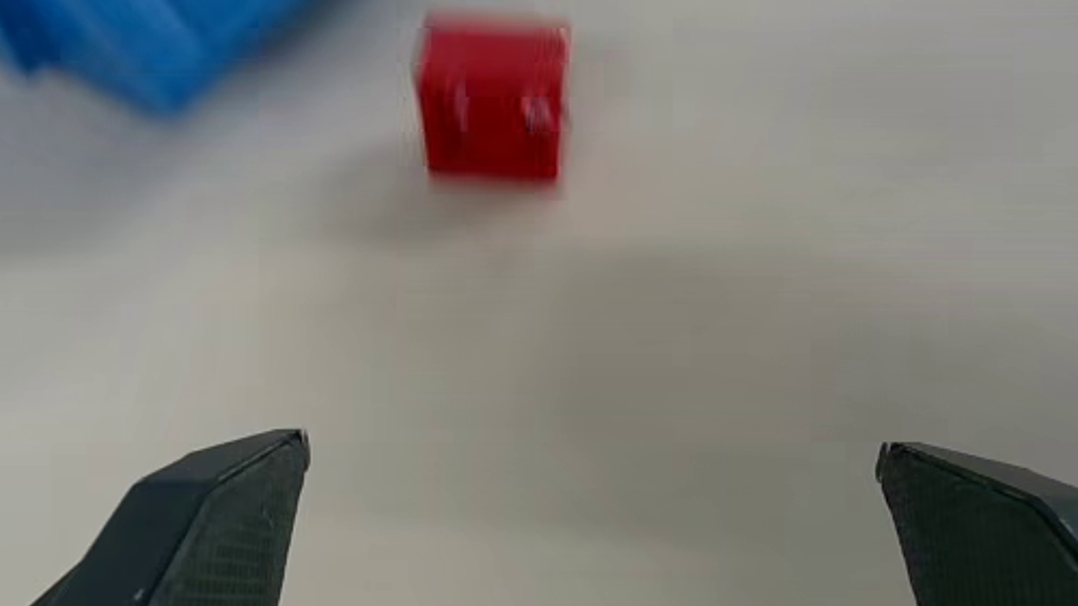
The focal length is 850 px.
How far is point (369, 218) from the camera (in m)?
0.192
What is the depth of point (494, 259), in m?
0.186
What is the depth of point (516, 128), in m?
0.186
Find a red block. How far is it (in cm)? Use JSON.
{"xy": [488, 74], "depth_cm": 17.6}
